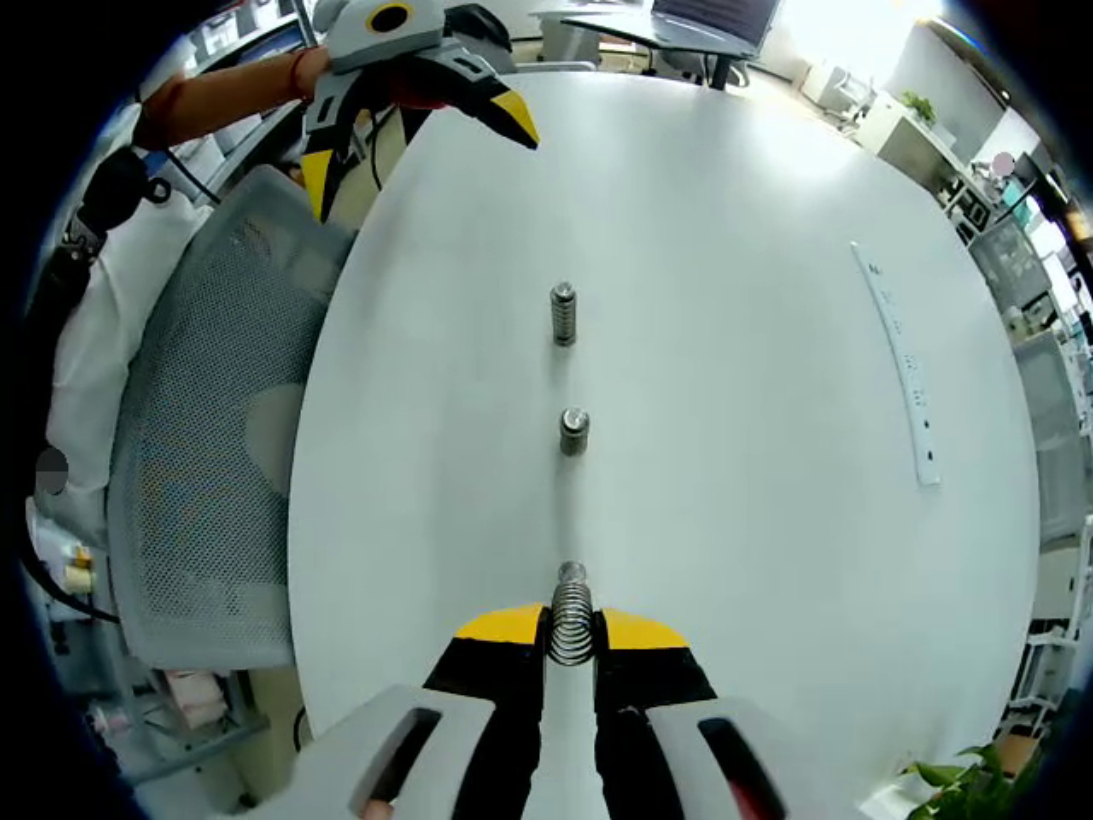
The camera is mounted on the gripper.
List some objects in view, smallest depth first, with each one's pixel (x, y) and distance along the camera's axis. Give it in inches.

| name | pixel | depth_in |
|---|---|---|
| metal screw | [574, 422] | 7.1 |
| metal screw | [562, 298] | 7.9 |

